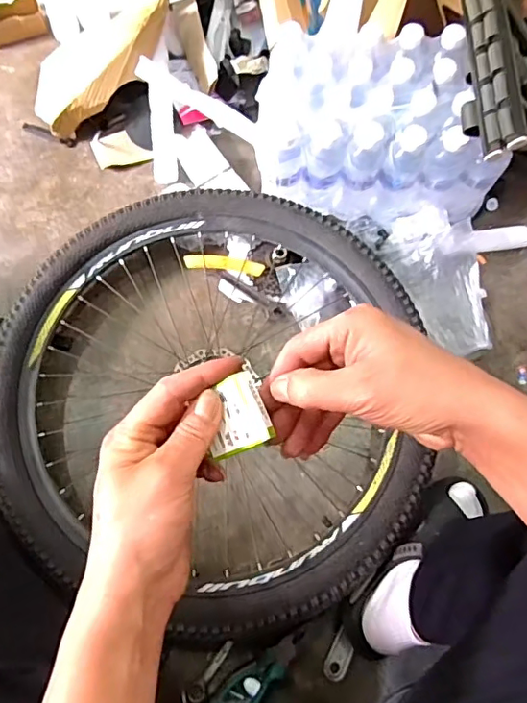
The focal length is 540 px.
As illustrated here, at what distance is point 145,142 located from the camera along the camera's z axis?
0.962 m

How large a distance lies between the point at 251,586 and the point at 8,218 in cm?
74.0

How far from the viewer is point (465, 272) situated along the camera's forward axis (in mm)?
915

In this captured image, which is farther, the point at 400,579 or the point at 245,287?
the point at 245,287

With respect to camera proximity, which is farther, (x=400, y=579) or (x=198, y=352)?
(x=198, y=352)

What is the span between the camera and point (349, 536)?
74.5 centimetres

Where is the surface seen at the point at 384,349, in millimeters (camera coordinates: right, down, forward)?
(69, -2, 314)

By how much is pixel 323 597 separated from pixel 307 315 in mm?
419

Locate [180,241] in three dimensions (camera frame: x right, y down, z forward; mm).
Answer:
(-143, -191, 929)

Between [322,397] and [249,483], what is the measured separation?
1.718ft

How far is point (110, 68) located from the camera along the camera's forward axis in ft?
3.012

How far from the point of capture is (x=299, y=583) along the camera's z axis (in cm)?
72.0

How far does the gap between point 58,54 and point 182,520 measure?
1.010 metres

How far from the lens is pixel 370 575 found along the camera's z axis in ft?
2.395

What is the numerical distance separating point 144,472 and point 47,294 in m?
0.602

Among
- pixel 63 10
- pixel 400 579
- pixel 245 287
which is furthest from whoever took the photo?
pixel 63 10

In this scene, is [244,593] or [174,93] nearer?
[244,593]

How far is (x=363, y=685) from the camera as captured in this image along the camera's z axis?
0.749 m

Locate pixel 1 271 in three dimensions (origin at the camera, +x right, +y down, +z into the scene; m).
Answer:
(-0.454, -0.139, 0.916)

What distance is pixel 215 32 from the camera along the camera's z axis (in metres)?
0.989

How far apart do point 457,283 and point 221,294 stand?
396 millimetres

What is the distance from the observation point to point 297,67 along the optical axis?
82.3cm

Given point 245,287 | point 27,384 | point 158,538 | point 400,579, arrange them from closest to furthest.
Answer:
point 158,538
point 400,579
point 27,384
point 245,287
